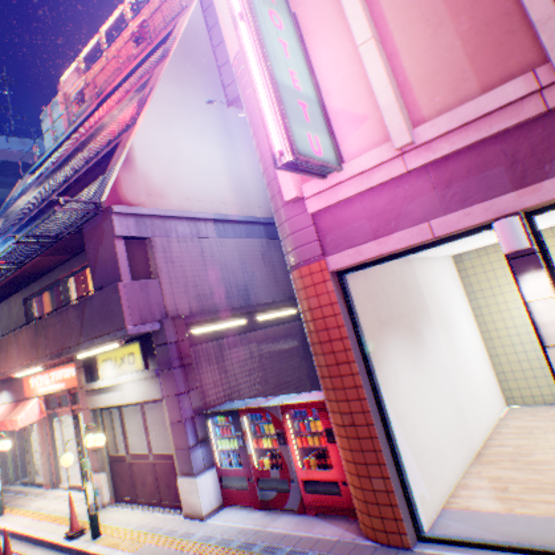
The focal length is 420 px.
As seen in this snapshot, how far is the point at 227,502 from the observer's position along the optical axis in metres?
9.92

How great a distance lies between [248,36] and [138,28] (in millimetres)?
17590

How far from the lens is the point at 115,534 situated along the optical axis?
9682 mm

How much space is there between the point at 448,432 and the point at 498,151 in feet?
19.5

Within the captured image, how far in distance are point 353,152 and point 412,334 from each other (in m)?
4.36

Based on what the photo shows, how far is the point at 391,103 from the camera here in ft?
20.5

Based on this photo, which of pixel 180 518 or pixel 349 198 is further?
pixel 180 518

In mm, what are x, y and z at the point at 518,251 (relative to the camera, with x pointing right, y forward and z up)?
(3052, 5889, 378)

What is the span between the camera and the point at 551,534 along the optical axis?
6.66m

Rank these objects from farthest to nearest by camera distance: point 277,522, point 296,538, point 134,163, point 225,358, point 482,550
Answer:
point 225,358, point 134,163, point 277,522, point 296,538, point 482,550

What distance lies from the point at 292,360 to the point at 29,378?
9.37m

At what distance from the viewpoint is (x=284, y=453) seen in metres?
8.92

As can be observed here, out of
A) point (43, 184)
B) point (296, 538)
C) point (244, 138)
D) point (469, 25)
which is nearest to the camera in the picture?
point (469, 25)

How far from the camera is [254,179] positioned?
49.3 feet

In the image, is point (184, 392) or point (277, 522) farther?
point (184, 392)

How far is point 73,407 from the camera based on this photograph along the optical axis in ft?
45.7

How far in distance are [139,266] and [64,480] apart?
1018 centimetres

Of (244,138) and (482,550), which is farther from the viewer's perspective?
(244,138)

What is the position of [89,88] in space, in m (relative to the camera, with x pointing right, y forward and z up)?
(-10.77, 22.21, 10.84)

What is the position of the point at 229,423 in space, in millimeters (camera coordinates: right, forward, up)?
(-1146, 9884, -3261)

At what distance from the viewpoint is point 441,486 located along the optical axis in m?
8.40

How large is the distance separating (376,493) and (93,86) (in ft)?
71.5

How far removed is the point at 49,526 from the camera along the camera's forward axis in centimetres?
1114
